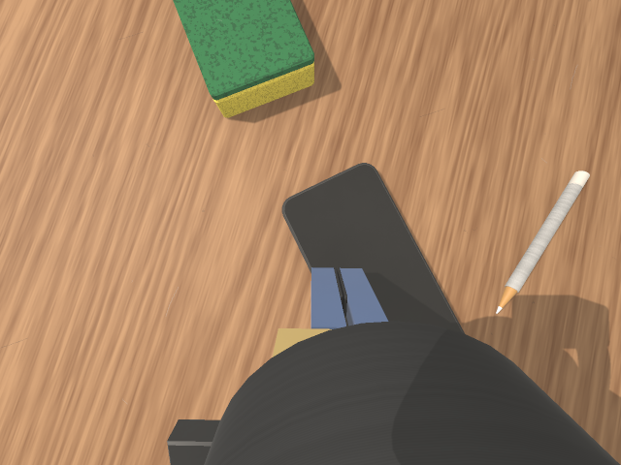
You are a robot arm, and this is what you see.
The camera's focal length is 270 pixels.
What's the z-distance of the phone @ 370,241 from the camera? (Unit: inches) Return JSON.
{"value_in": 6.9}
What's the z-distance of the pen @ 543,237 from the camera? (Unit: inches) Return JSON.
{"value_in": 6.9}
What's the z-distance of the surface at 512,321 from the camera? (Unit: inches) Return JSON.
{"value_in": 7.0}
What's the z-distance of the surface at 203,249 from the camera? (Unit: inches) Return JSON.
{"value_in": 7.2}
What's the z-distance of the sponge @ 247,50 from the camera? (Unit: inches) Return JSON.
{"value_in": 6.6}
What's the z-distance of the surface at 256,93 from the camera? (Unit: inches) Return JSON.
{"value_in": 7.1}
How far is the sponge @ 247,50 located from the surface at 256,93? (Unit: inches) Return JSON.
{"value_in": 1.0}
